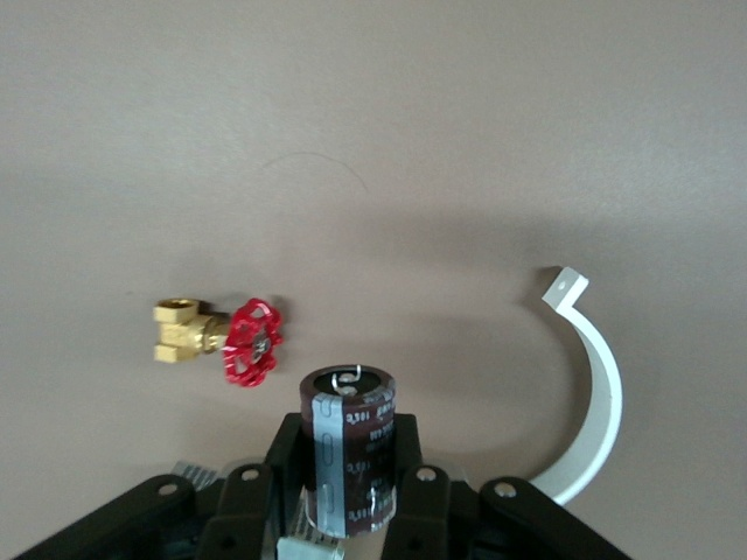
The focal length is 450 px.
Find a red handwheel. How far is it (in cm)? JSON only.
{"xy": [244, 336], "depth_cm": 24.8}
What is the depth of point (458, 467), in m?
0.306
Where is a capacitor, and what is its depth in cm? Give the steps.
Position in the image: (350, 449)
Opposite edges: (347, 365), (349, 537)
Apparent size = sqrt((349 - 347)**2 + (537 - 365)**2) = 172 px
True size ~ 5.1 cm
Distance from the camera = focal length * true size / apparent size = 450 * 5.1 / 172 = 13.3 cm
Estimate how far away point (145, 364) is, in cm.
29.4
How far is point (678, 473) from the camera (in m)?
0.316
